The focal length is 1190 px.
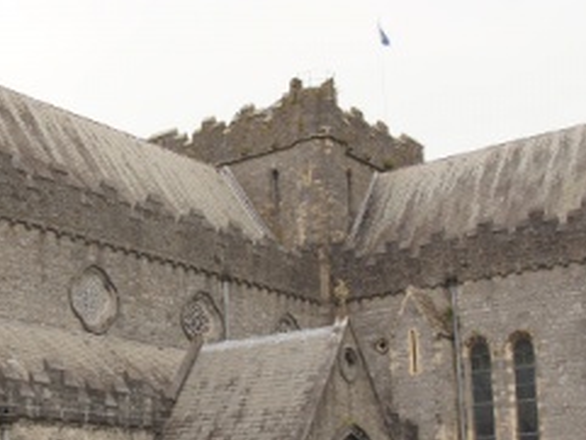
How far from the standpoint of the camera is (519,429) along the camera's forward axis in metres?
33.7

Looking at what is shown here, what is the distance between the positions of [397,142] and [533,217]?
10304 millimetres

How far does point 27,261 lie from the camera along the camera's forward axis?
28.6 meters

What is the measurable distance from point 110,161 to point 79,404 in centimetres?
1108

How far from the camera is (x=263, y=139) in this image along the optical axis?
40.5 meters

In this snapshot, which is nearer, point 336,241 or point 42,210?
point 42,210

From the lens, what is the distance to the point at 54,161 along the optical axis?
31.5 meters

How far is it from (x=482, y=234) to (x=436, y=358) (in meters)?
3.98

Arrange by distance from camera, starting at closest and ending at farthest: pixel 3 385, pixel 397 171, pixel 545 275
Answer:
pixel 3 385
pixel 545 275
pixel 397 171

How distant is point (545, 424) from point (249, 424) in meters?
10.6

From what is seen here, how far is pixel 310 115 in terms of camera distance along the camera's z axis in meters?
39.8

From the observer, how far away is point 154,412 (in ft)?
88.9

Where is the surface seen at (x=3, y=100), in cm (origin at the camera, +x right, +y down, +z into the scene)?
(-791, -328, 3229)

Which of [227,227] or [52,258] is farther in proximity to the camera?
[227,227]

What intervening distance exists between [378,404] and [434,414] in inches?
243

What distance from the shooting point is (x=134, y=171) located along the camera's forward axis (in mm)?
35526

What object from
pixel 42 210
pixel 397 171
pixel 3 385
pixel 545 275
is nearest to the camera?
pixel 3 385

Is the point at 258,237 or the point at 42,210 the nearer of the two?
the point at 42,210

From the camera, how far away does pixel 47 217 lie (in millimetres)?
29134

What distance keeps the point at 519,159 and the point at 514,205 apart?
2334 millimetres

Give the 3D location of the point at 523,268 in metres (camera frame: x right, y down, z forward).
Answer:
(6.47, 1.40, 34.47)

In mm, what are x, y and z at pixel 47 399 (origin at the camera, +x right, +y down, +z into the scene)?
(-5092, 3731, 24247)

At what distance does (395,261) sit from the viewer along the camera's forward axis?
3705 centimetres
